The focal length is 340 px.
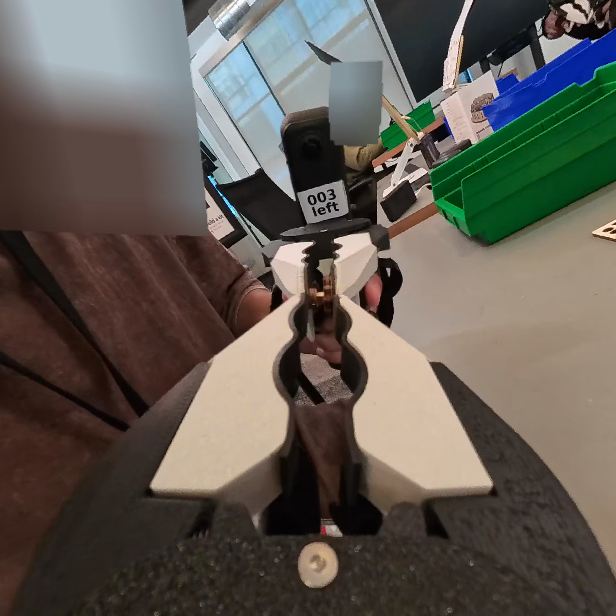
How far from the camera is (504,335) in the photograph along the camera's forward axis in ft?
0.98

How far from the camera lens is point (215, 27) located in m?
4.08

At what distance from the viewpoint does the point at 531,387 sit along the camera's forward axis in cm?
23.5

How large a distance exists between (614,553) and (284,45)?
218.66 inches

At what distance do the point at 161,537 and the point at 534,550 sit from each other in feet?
0.20

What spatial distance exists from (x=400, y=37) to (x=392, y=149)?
2103 mm

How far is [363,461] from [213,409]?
37 mm

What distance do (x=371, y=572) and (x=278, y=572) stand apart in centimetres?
1.3

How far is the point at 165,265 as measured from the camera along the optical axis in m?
0.30

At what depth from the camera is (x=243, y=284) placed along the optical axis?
1.343 feet

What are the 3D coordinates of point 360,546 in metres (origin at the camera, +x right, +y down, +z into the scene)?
(0.008, 0.037, 0.049)

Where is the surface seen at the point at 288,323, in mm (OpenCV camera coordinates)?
(-6, 6, 112)

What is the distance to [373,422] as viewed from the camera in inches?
2.95

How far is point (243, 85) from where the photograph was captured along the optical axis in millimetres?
4907

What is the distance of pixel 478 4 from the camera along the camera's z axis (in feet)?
9.61

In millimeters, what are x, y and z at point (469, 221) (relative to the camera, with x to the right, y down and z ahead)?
(218, -114, 454)

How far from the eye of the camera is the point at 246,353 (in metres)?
0.10

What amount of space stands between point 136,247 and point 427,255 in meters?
0.46
